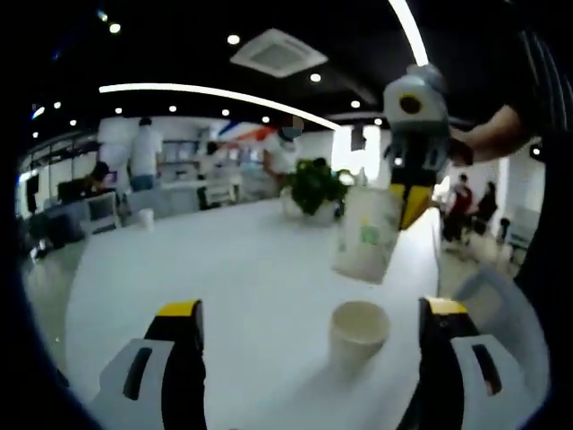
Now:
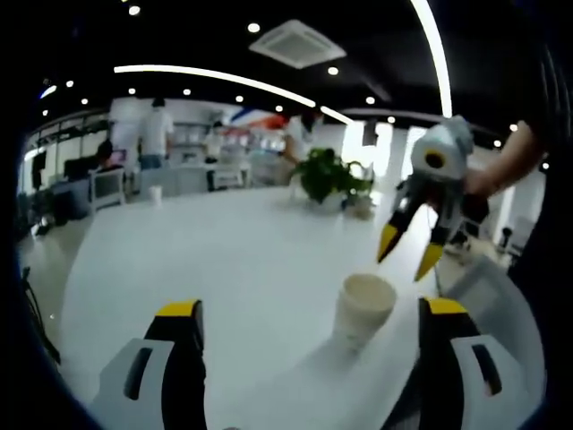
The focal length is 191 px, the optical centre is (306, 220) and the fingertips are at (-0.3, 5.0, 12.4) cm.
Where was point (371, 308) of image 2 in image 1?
[364, 339]
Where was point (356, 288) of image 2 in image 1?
[347, 322]
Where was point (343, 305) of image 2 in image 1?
[335, 336]
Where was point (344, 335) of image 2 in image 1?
[340, 361]
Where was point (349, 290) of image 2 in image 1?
[340, 324]
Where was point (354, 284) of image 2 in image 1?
[344, 317]
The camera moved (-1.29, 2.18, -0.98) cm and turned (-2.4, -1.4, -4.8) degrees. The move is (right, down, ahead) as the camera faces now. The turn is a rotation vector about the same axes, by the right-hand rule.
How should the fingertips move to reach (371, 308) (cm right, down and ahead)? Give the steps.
Same point in image 1: (364, 339)
Lens distortion: too large to triangulate
Depth by eye ≈ 17.9 cm
Right of the camera ≈ 6.8 cm
Down from the camera ≈ 9.3 cm
From the fingertips = (right, down, depth) - fingertips = (6.8, 9.3, 17.9) - (-0.3, 5.0, 12.4) = (7.1, 4.3, 5.5) cm
If I closed now, would that point be between the fingertips? no
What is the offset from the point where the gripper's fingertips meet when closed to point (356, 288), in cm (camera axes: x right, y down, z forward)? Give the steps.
Same point in image 1: (347, 322)
Lens distortion: too large to triangulate
Depth by eye ≈ 23.1 cm
Right of the camera ≈ 6.5 cm
Down from the camera ≈ 8.9 cm
From the fingertips = (right, down, depth) - fingertips = (6.5, 8.9, 23.1) - (-0.3, 5.0, 12.4) = (6.8, 3.9, 10.7) cm
If I closed now, would that point be between the fingertips? no
